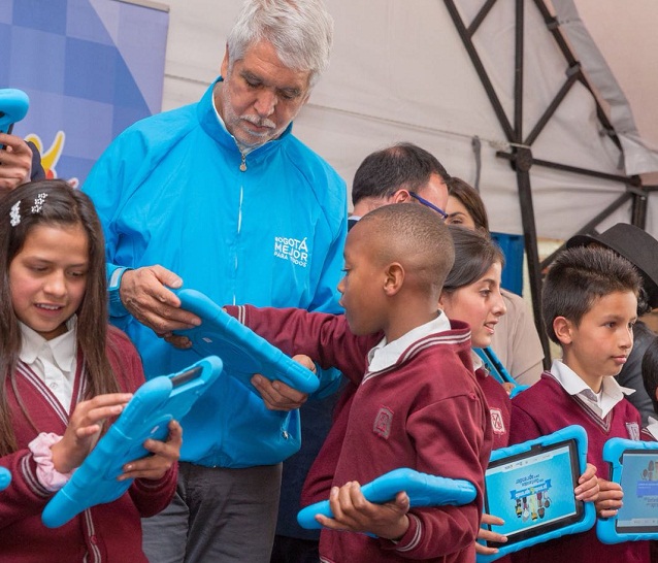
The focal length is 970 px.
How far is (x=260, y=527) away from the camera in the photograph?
90.7 inches

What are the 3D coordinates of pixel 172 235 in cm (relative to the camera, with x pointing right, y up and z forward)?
(-36, 11, 224)

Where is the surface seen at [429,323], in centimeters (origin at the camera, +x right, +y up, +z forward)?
(21, -9, 200)

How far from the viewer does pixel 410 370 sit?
192 cm

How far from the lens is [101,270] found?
1.91 metres

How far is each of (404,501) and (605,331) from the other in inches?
52.5

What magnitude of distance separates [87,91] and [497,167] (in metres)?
2.69

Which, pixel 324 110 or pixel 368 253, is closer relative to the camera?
pixel 368 253

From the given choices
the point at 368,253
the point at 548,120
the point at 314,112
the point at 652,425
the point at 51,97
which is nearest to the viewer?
the point at 368,253

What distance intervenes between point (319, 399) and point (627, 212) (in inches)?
157

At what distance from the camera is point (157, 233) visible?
2.22 m

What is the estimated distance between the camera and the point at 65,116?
12.5 feet

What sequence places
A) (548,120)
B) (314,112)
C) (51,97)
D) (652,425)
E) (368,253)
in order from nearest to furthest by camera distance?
(368,253) → (652,425) → (51,97) → (314,112) → (548,120)

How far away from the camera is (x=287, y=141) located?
8.09 ft

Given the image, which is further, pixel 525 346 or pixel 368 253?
pixel 525 346

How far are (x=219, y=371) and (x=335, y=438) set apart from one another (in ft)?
1.84

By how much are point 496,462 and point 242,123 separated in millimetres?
989

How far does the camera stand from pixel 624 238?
3420 millimetres

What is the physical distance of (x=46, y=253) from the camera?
182 centimetres

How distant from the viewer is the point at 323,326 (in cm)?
227

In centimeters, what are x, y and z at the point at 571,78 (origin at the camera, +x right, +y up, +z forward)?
(150, 125, 603)

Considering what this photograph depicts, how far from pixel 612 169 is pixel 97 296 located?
492 centimetres

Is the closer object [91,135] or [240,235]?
[240,235]
